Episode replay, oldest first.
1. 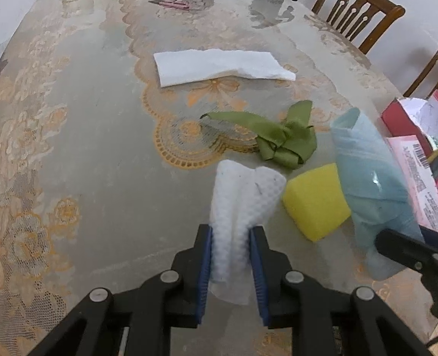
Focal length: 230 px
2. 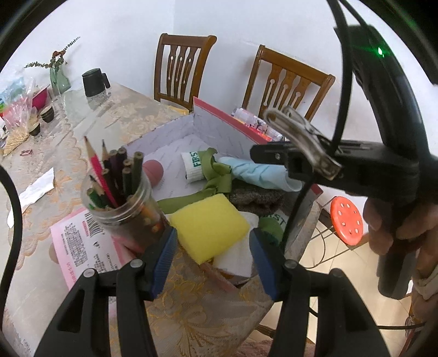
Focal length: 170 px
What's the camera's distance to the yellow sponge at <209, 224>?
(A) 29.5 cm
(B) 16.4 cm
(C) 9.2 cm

(B)

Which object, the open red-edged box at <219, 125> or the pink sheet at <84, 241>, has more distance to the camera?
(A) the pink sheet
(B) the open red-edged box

(B)

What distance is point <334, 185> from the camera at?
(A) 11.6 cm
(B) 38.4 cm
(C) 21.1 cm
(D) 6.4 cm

(D)

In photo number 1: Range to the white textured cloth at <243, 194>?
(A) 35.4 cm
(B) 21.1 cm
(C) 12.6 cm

(C)

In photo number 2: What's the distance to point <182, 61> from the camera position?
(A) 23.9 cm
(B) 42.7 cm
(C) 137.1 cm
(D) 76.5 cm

(D)

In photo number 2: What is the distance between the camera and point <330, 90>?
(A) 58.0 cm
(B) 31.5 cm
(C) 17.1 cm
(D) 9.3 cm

(A)

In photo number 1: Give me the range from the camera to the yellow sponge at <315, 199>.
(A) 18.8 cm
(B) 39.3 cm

(A)

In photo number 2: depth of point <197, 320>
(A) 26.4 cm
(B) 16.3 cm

(B)

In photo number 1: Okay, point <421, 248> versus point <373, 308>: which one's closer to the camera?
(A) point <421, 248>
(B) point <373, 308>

(B)

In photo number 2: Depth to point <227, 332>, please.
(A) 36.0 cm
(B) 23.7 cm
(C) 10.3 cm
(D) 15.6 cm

(D)

